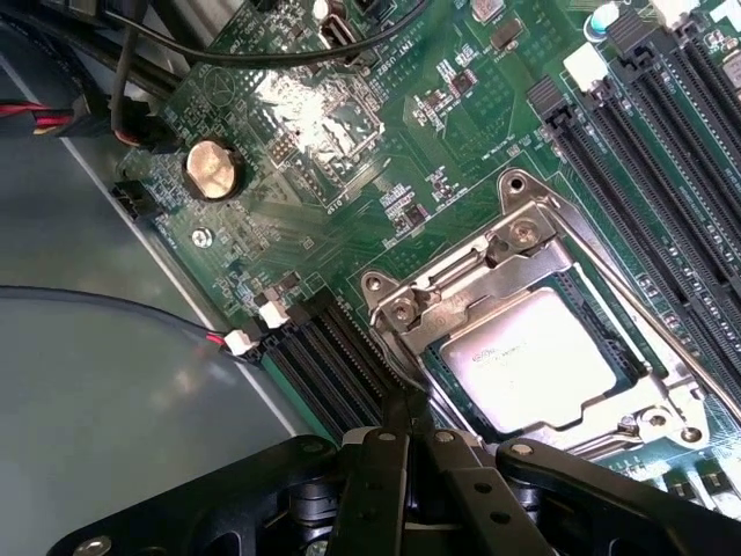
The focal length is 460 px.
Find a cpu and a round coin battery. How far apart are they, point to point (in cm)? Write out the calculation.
Cpu: at (534, 363), depth ~ 14.2 cm
Round coin battery: at (214, 170), depth ~ 16.0 cm
Gap across the image ~ 12.4 cm
Depth gap = 16.0 - 14.2 = 1.8 cm
Distance = sqrt(gap across the image**2 + depth gap**2) = sqrt(12.4**2 + 1.8**2) = 12.5 cm
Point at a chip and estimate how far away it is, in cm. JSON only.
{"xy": [314, 110], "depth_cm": 14.7}
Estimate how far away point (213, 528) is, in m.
0.082
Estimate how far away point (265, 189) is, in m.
0.162
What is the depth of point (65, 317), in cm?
13.9
